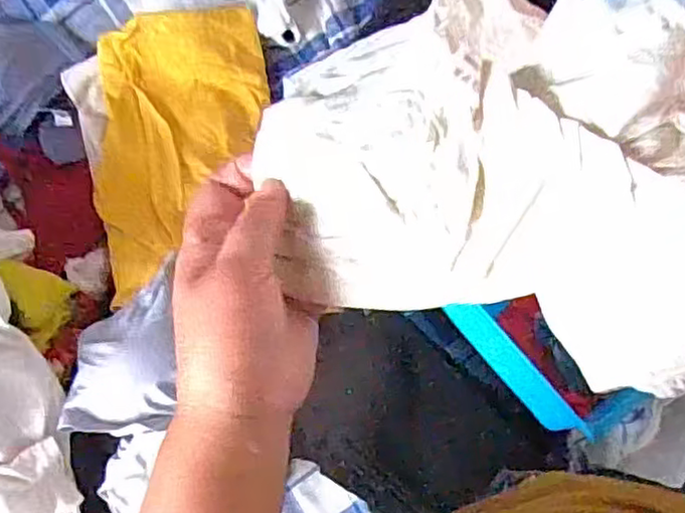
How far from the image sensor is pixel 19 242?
745mm

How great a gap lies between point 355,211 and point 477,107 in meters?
0.070

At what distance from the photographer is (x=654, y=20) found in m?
0.271

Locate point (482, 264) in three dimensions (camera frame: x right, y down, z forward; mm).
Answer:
(62, 5, 297)

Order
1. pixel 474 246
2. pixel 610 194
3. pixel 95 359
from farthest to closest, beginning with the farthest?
1. pixel 95 359
2. pixel 474 246
3. pixel 610 194

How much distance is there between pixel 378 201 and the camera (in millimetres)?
309

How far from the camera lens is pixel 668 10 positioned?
0.271 metres

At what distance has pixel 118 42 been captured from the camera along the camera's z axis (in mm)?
787

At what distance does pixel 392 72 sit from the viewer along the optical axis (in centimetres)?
31.7

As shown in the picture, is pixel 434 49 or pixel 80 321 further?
pixel 80 321

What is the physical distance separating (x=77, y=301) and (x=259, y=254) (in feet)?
1.569

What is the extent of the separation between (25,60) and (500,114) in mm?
733

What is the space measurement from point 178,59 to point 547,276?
60.7cm

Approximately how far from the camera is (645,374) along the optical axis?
11.30 inches

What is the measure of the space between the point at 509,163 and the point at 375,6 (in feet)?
1.960

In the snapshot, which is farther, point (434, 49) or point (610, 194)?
point (434, 49)

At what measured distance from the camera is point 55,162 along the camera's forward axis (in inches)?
32.93

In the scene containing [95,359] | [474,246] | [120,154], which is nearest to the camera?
[474,246]

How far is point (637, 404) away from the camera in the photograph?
0.666 meters

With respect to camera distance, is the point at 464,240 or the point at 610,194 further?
the point at 464,240

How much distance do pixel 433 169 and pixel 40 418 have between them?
50.4cm

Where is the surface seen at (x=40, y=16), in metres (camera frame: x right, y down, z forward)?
(-0.358, -0.278, 0.900)

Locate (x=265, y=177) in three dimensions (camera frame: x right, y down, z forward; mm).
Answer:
(-35, -34, 329)
